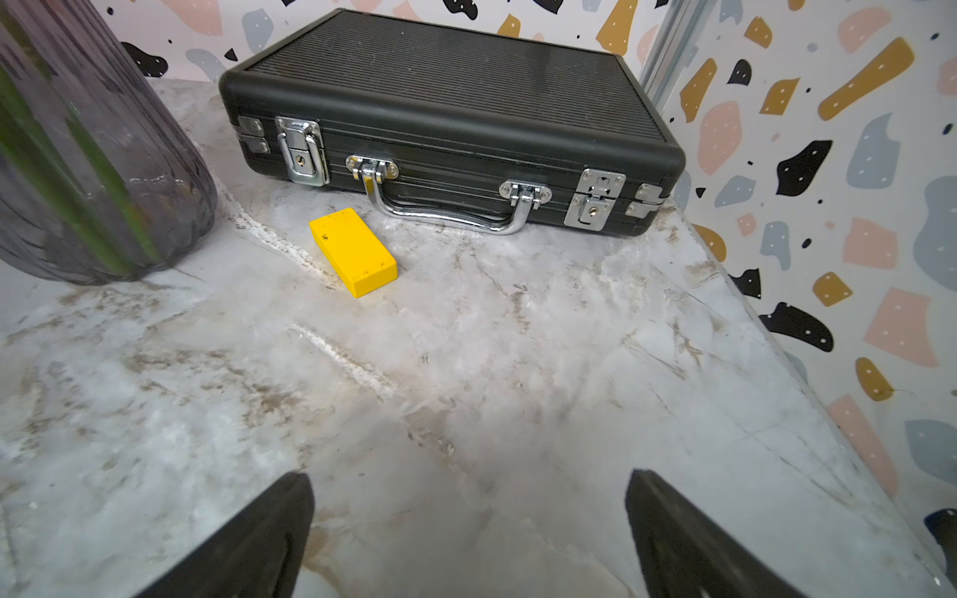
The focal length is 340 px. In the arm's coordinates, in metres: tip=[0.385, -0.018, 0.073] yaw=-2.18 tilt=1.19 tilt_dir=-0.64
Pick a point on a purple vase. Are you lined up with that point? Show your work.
Purple vase: pixel (93, 155)
Where the gripper would land if lowered vertically: (458, 529)
Gap right in the image ≈ -0.170 m
Gap up in the image ≈ 0.112 m
Image right, in the arm's axes = (cos(yaw), sin(yaw)) = (cos(-2.18), sin(-2.18)) = (-0.572, -0.820)
Image up, in the arm's axes = (-sin(yaw), cos(yaw)) = (0.820, -0.572)
Move = gap right × image right + gap up × image up = -0.170 × (-0.572, -0.820) + 0.112 × (0.820, -0.572) = (0.189, 0.075) m
Goal = tip + move = (0.385, -0.018) + (0.189, 0.075) = (0.574, 0.057) m
Distance to move = √(0.189² + 0.075²) = 0.203 m
Lined up (within 0.02 m)? 0.203 ≥ 0.02, so no
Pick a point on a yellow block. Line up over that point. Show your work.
Yellow block: pixel (353, 251)
Where the gripper would land if lowered vertically: (458, 529)
Gap right in the image ≈ -0.071 m
Gap up in the image ≈ 0.128 m
Image right, in the arm's axes = (cos(yaw), sin(yaw)) = (cos(-2.18), sin(-2.18)) = (-0.572, -0.820)
Image up, in the arm's axes = (-sin(yaw), cos(yaw)) = (0.820, -0.572)
Move = gap right × image right + gap up × image up = -0.071 × (-0.572, -0.820) + 0.128 × (0.820, -0.572) = (0.146, -0.015) m
Goal = tip + move = (0.385, -0.018) + (0.146, -0.015) = (0.531, -0.033) m
Distance to move = √(0.146² + (-0.015)²) = 0.147 m
Lined up already (within 0.02 m)? 0.147 ≥ 0.02, so no
